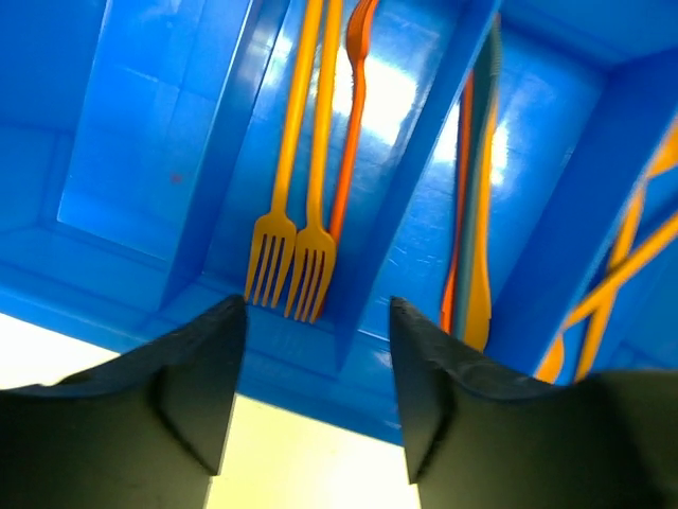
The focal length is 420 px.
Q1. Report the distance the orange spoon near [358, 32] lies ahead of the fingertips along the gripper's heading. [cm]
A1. 12 centimeters.

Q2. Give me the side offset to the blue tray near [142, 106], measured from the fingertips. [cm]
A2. Left: 9 centimeters.

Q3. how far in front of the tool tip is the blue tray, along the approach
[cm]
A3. 11 centimeters.

